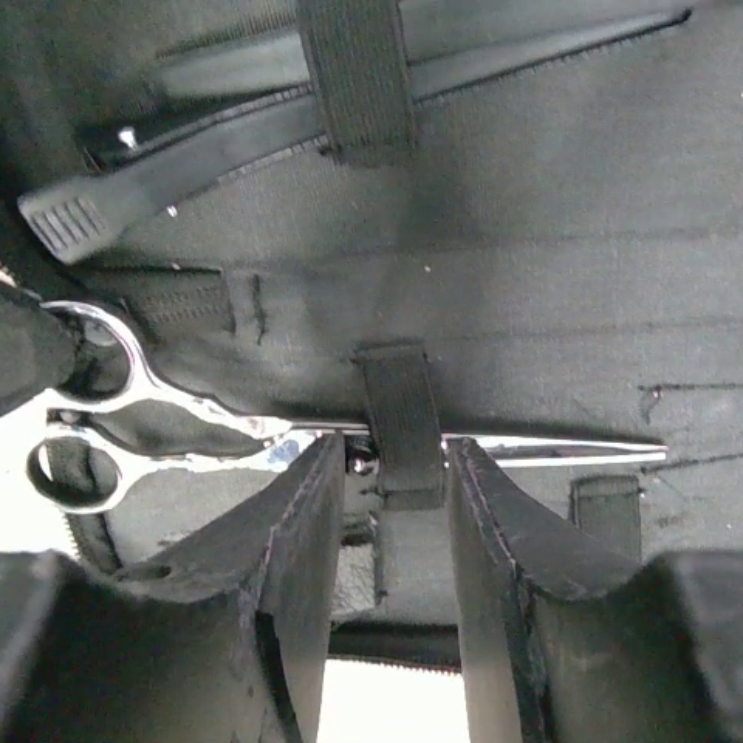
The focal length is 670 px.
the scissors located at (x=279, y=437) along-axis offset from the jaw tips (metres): 0.006
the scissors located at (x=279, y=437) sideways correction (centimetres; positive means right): -2.6
